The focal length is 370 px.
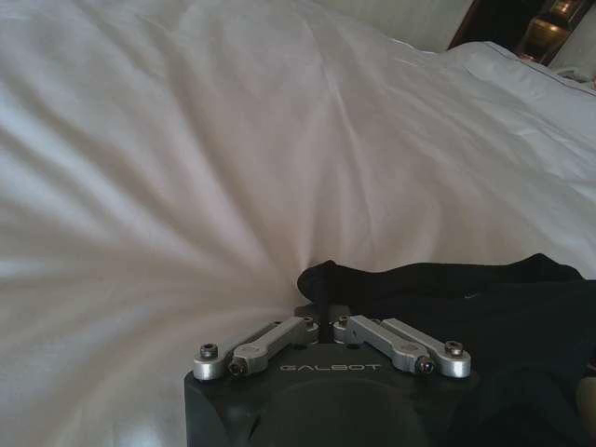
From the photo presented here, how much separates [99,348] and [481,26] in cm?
364.5

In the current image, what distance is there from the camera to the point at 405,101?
0.565 metres

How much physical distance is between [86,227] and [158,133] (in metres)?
0.106

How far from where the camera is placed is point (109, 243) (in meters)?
0.174

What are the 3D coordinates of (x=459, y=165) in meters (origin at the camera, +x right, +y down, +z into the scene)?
(0.186, -0.075, 0.425)

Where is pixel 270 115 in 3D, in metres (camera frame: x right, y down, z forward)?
(-0.028, -0.110, 0.352)

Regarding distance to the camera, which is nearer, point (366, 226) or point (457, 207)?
point (366, 226)

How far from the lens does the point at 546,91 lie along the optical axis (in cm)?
98.8

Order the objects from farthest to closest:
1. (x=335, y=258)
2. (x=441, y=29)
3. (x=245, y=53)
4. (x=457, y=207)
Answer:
(x=441, y=29) → (x=245, y=53) → (x=457, y=207) → (x=335, y=258)

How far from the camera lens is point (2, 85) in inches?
9.52

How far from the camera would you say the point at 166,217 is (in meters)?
0.200

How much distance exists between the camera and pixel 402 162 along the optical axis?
0.370 m

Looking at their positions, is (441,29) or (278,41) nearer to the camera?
(278,41)

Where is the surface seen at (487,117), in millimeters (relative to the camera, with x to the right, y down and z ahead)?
(352, -209, 683)

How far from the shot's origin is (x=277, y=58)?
50.3 cm

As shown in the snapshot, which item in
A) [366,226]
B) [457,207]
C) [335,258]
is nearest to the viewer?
[335,258]

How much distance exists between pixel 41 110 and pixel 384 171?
26.5cm

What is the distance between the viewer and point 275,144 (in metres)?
0.308

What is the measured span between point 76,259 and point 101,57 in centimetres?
24.0

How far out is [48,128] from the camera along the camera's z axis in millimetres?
224

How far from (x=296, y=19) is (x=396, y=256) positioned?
0.668 meters

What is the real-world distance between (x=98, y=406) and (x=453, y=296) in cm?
20.2
